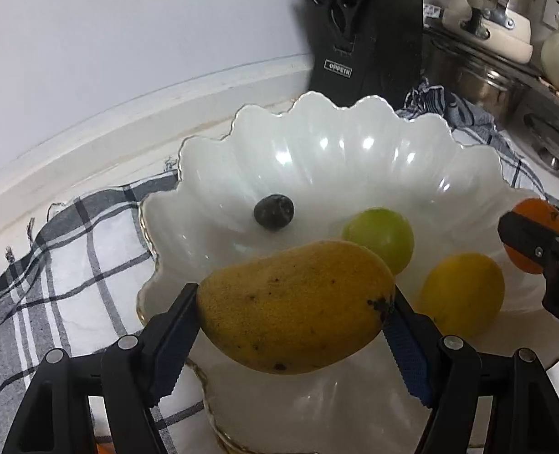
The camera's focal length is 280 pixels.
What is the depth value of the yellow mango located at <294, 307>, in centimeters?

8.8

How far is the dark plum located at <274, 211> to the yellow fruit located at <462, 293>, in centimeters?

13.7

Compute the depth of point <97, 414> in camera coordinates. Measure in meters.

0.126

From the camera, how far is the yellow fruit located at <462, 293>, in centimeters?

12.9

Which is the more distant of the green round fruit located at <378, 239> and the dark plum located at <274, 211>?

dark plum

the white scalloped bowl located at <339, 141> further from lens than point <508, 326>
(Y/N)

Y

